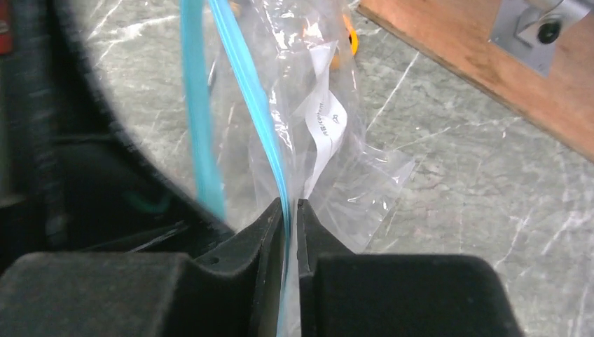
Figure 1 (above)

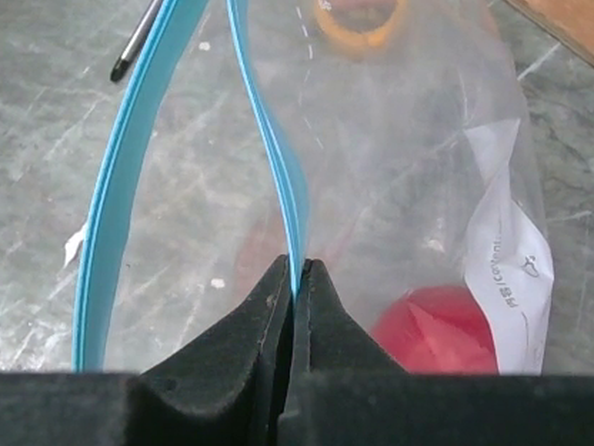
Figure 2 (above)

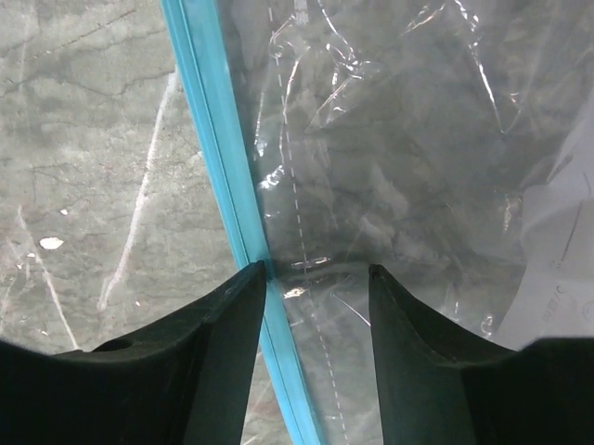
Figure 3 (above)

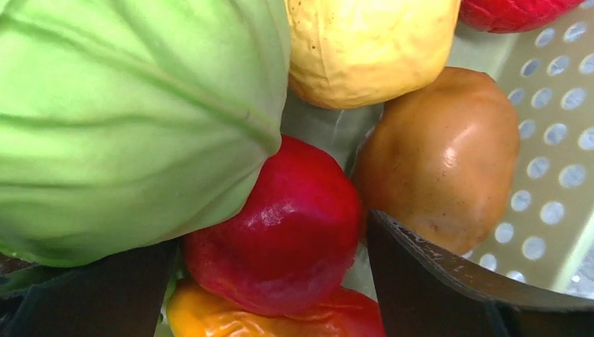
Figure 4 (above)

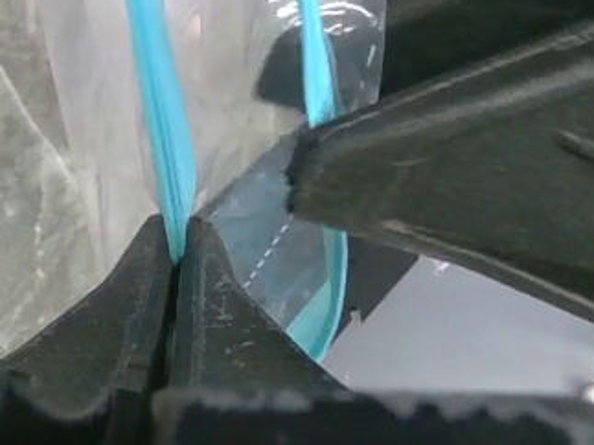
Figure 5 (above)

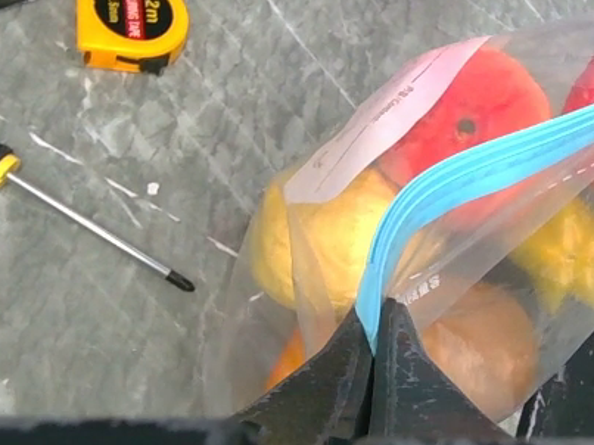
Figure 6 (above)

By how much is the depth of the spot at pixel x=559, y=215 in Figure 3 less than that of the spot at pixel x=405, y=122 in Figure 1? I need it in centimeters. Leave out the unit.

22.3

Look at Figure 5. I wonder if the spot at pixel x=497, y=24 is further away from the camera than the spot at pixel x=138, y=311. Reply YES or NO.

YES

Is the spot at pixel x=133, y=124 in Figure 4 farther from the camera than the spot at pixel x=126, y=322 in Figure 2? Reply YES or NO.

NO

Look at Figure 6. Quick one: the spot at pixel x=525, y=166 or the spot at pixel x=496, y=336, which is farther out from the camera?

spot at pixel x=496, y=336

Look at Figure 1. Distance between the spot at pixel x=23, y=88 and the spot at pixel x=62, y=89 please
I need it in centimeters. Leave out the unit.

1.1

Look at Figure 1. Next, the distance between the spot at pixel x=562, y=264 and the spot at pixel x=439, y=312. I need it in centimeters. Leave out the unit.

48.7

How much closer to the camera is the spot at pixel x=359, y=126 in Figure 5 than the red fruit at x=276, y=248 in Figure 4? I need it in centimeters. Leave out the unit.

3.1

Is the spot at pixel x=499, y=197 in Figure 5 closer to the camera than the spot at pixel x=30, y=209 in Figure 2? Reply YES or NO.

YES

